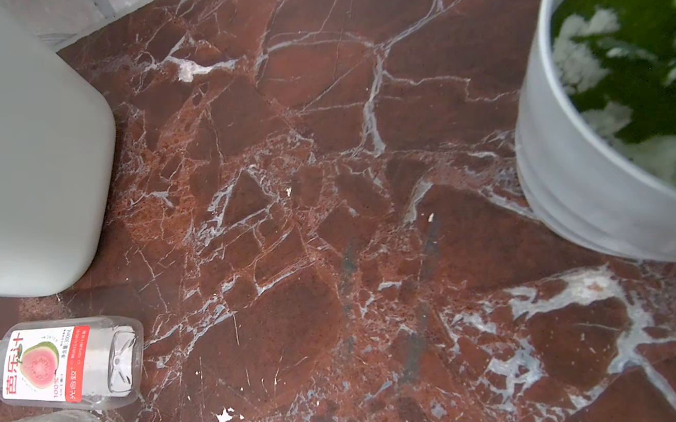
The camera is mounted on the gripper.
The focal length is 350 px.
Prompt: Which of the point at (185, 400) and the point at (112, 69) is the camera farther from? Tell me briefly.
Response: The point at (112, 69) is the more distant one.

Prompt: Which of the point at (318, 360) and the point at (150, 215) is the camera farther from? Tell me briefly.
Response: The point at (150, 215) is the more distant one.

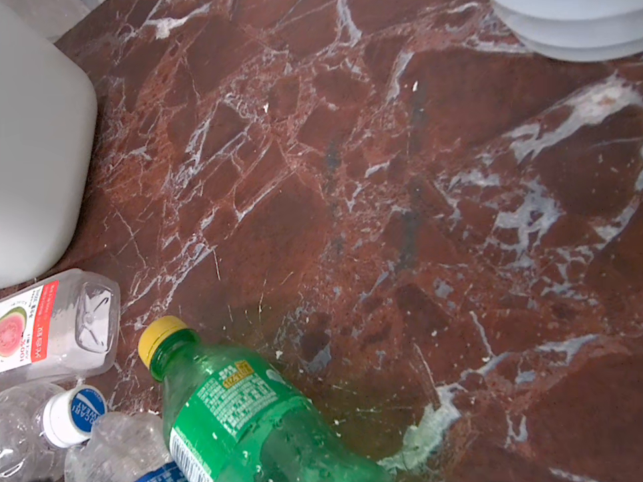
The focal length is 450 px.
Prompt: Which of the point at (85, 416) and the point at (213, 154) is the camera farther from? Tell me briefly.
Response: The point at (213, 154) is the more distant one.

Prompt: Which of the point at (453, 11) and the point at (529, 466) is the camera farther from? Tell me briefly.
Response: The point at (453, 11) is the more distant one.

